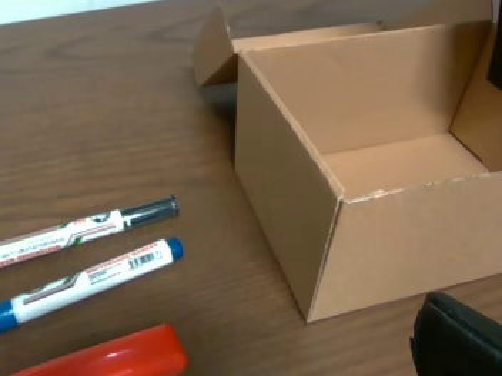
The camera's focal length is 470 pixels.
### By how much should the gripper move forward to bring its tips level with the blue-capped marker located at (106, 275)? In mm, please. A rough figure will do. Reply in plain English.
The forward offset of the blue-capped marker located at (106, 275) from the gripper's fingertips along the approach axis is 140 mm.

### So is the blue-capped marker located at (106, 275) left of the fingers, or right of them? Reply in plain English.
For alignment with the blue-capped marker located at (106, 275), the direction of travel is left.

